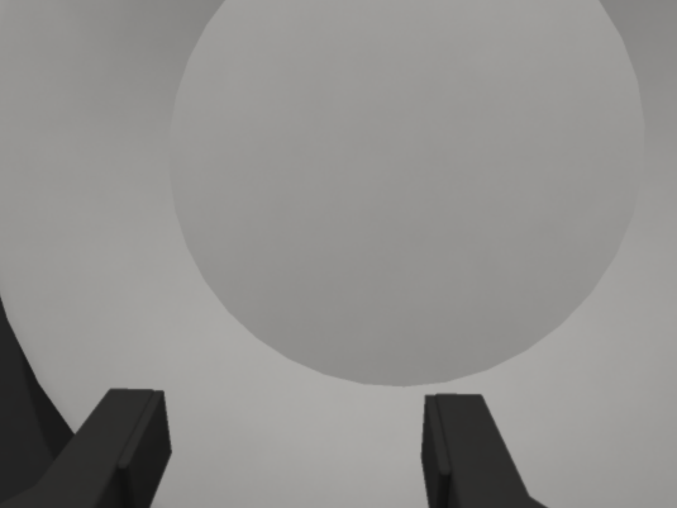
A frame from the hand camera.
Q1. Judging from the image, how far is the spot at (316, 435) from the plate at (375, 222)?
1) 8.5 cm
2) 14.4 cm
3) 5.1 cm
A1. 3)

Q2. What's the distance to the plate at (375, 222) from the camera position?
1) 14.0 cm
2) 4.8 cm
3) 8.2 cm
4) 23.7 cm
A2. 1)

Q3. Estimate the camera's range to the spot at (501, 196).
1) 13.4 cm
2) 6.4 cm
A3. 1)

